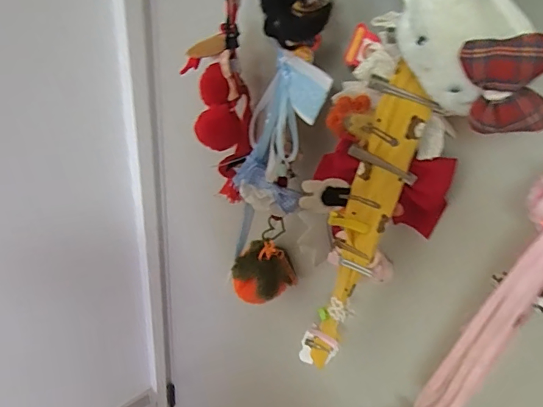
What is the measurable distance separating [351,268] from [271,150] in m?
0.133

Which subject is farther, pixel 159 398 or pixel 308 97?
pixel 159 398

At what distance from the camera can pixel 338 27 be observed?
387mm

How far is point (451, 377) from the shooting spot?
345 mm

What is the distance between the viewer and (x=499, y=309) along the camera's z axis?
0.947ft

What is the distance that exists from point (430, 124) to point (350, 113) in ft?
0.181

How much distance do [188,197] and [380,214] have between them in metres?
1.167

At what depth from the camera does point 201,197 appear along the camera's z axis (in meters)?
1.425

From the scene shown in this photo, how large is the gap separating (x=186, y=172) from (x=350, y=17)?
108.7 centimetres

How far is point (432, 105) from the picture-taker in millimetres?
308

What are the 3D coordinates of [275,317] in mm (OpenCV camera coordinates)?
(13, 346, 1389)

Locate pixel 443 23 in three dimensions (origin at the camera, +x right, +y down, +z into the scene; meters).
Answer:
(0.084, -0.088, 0.224)

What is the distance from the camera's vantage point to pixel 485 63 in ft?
0.687

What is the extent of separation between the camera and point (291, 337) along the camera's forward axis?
142.1cm

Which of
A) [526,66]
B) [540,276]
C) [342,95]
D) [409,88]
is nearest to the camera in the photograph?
[526,66]

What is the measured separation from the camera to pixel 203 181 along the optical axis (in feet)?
4.461

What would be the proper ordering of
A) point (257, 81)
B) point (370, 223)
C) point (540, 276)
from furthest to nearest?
point (257, 81) > point (370, 223) > point (540, 276)

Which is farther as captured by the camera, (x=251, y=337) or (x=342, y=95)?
(x=251, y=337)

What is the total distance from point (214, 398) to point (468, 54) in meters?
1.540

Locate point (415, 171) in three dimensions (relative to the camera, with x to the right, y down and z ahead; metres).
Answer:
(0.107, -0.024, 0.343)

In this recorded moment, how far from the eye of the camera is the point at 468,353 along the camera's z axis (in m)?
0.320

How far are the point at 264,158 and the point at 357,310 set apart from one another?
20.6cm

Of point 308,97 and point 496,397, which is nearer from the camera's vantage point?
point 308,97
